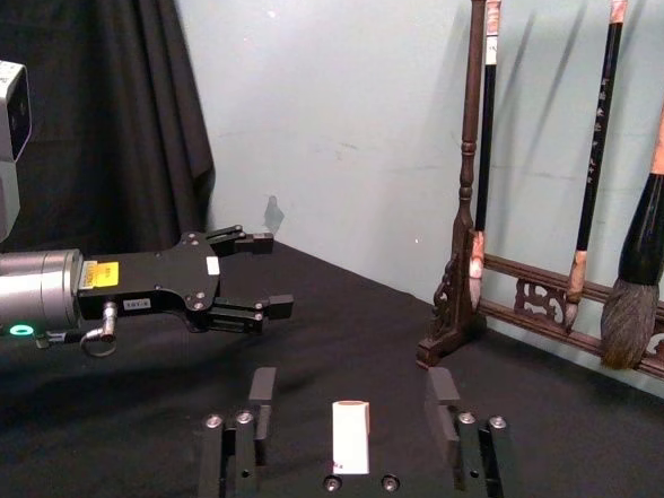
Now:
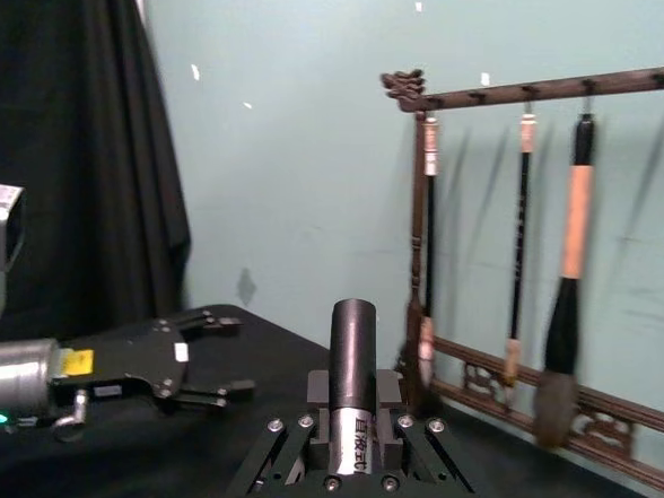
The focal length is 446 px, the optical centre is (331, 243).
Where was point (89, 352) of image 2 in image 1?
[115, 265]
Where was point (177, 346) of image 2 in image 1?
[209, 259]
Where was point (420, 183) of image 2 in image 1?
[475, 79]
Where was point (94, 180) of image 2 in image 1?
[111, 105]
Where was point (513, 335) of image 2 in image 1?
[581, 246]
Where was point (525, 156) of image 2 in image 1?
[614, 28]
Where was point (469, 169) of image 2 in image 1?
[530, 64]
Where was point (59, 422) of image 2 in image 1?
[88, 335]
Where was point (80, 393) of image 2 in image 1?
[108, 306]
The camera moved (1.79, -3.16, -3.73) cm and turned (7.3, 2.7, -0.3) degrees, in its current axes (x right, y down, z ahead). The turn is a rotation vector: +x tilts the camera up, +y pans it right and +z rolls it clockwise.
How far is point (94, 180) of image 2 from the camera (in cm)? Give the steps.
Same point in image 1: (111, 105)
Lens distortion: small
Without the rotation = (111, 105) rotated by (-7.3, -2.7, 0.3) degrees = (92, 161)
Disparity in y = 161 − 180 = -19 px
Pixels from centre = 161 − 243 = -82 px
Depth = (focal length × move down − pixels from centre × move ahead) / disparity = (446 × (-3.16) − (-82) × (-3.73)) / (-19) = (-1409.36 − 305.86) / (-19) = -1715.22 / (-19) = 90.3 cm
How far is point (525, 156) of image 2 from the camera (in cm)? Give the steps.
Same point in image 1: (614, 28)
Lens distortion: small
Without the rotation = (614, 28) rotated by (-7.3, -2.7, 0.3) degrees = (573, 100)
Disparity in y = 100 − 156 = -56 px
Pixels from centre = 100 − 243 = -143 px
Depth = (focal length × move down − pixels from centre × move ahead) / disparity = (446 × (-3.16) − (-143) × (-3.73)) / (-56) = (-1409.36 − 533.39) / (-56) = -1942.75 / (-56) = 34.7 cm
